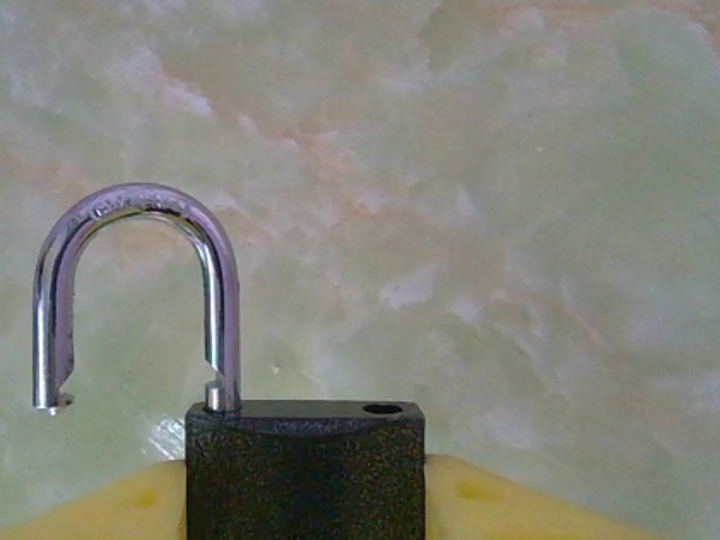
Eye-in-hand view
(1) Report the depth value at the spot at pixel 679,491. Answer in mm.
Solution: 144 mm.
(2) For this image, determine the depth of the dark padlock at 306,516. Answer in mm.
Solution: 83 mm.
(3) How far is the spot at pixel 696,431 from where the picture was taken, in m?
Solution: 0.144 m.
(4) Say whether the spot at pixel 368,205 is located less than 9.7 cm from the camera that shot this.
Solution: No.
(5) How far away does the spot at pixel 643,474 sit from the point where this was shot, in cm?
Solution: 14.6 cm.
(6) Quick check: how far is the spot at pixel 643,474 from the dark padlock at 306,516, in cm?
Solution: 9.2 cm.
